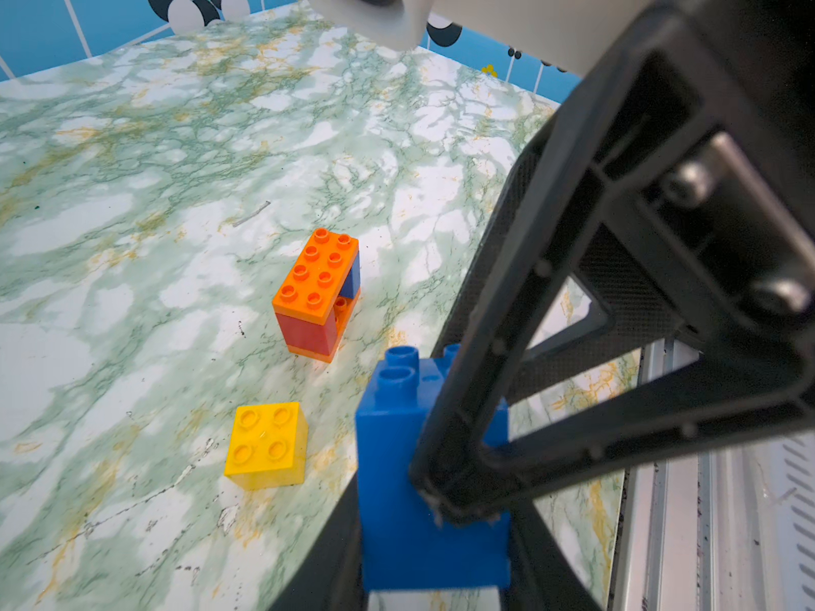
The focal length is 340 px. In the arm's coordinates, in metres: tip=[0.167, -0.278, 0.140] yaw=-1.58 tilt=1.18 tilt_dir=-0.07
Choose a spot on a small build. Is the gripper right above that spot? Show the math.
Small build: pixel (318, 296)
Going straight down, the gripper lands at: (428, 480)
Error right in the image ~ -0.058 m
Error up in the image ~ 0.108 m
Image right, in the arm's axes = (cos(yaw), sin(yaw)) = (cos(-1.58), sin(-1.58)) = (-0.009, -1.000)
Image up, in the arm's axes = (-sin(yaw), cos(yaw)) = (1.000, -0.009)
Move = error right * image right + error up * image up = -0.058 * (-0.009, -1.000) + 0.108 * (1.000, -0.009) = (0.109, 0.057) m
New position = tip + move = (0.167, -0.278) + (0.109, 0.057) = (0.276, -0.221) m
Length of the move = sqrt(0.109**2 + 0.057**2) = 0.123 m
Lined up (within 0.02 m)? 0.123 >= 0.02, so no
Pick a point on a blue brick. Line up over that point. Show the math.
Blue brick: pixel (399, 475)
Going straight down, the gripper lands at: (428, 480)
Error right in the image ~ -0.009 m
Error up in the image ~ -0.005 m
Image right, in the arm's axes = (cos(yaw), sin(yaw)) = (cos(-1.58), sin(-1.58)) = (-0.009, -1.000)
Image up, in the arm's axes = (-sin(yaw), cos(yaw)) = (1.000, -0.009)
Move = error right * image right + error up * image up = -0.009 * (-0.009, -1.000) + (-0.005) * (1.000, -0.009) = (-0.005, 0.009) m
New position = tip + move = (0.167, -0.278) + (-0.005, 0.009) = (0.162, -0.269) m
Length of the move = sqrt((-0.005)**2 + 0.009**2) = 0.010 m
Lined up already (within 0.02 m)? 0.010 < 0.02, so yes
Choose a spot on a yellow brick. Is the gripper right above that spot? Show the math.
Yellow brick: pixel (268, 444)
Going straight down, the gripper lands at: (428, 480)
Error right in the image ~ -0.071 m
Error up in the image ~ 0.034 m
Image right, in the arm's axes = (cos(yaw), sin(yaw)) = (cos(-1.58), sin(-1.58)) = (-0.009, -1.000)
Image up, in the arm's axes = (-sin(yaw), cos(yaw)) = (1.000, -0.009)
Move = error right * image right + error up * image up = -0.071 * (-0.009, -1.000) + 0.034 * (1.000, -0.009) = (0.035, 0.071) m
New position = tip + move = (0.167, -0.278) + (0.035, 0.071) = (0.202, -0.207) m
Length of the move = sqrt(0.035**2 + 0.071**2) = 0.079 m
Lined up (within 0.02 m)? 0.079 >= 0.02, so no
